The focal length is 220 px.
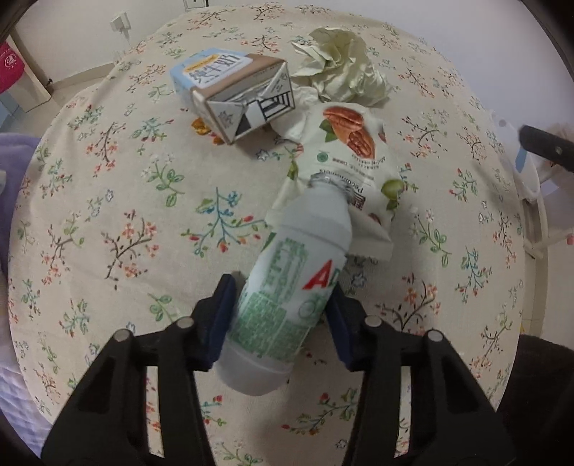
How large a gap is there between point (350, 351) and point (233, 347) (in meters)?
0.051

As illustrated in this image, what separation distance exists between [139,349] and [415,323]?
0.513ft

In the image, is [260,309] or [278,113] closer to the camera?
[260,309]

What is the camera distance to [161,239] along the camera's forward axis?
5.06 inches

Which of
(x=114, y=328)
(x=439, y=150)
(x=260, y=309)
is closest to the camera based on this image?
(x=260, y=309)

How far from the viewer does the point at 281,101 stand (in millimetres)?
110

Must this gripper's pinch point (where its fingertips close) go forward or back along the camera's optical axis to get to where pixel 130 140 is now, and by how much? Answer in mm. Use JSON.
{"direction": "forward", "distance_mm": 20}

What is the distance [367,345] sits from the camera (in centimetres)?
6.9

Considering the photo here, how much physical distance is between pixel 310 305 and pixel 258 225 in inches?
2.41

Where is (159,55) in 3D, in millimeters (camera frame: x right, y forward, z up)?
(-159, 196, 228)

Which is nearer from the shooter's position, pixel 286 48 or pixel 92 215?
pixel 92 215

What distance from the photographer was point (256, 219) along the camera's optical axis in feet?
0.438

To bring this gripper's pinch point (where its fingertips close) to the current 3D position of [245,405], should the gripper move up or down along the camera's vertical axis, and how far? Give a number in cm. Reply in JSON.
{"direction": "down", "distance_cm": 7.6}

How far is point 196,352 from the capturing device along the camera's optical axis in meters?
0.066

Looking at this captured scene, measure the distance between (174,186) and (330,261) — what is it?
4.46 inches

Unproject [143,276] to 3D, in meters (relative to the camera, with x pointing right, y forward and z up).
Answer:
(-0.087, 0.121, -0.033)

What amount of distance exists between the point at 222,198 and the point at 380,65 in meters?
0.252

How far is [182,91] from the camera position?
12.0cm

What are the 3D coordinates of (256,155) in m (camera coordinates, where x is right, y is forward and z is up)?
(-0.015, 0.147, 0.048)

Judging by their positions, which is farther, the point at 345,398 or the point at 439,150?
the point at 439,150

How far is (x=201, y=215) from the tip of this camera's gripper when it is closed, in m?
0.063

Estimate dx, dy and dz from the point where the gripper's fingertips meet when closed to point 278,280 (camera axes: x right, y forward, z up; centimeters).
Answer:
(0.0, -4.1, 1.2)

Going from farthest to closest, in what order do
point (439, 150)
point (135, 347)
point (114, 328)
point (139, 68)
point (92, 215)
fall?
point (139, 68) → point (439, 150) → point (92, 215) → point (114, 328) → point (135, 347)

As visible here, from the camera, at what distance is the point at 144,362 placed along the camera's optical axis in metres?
0.062

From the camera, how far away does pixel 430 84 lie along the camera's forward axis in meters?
0.195

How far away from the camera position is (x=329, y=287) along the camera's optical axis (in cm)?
9.3

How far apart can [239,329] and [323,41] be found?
18.5 cm
